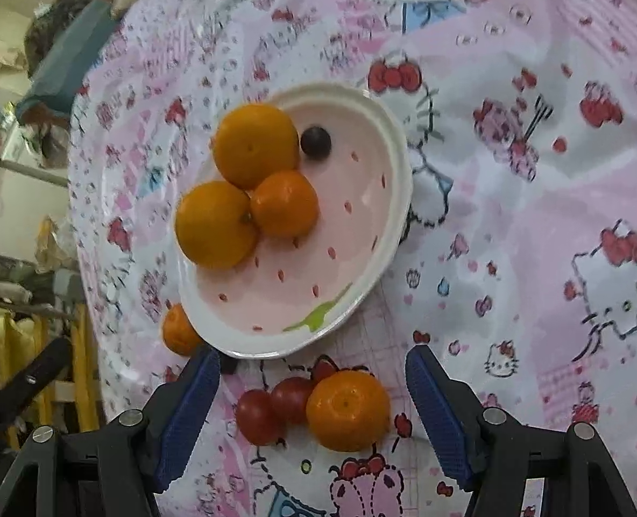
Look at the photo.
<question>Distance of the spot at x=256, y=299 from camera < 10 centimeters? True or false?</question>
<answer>false</answer>
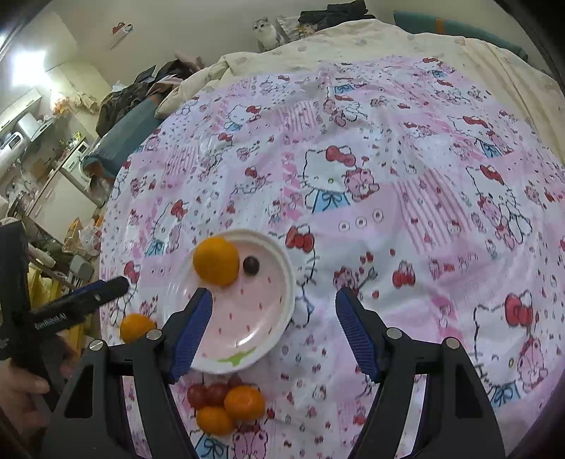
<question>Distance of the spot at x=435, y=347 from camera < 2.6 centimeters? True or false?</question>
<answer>false</answer>
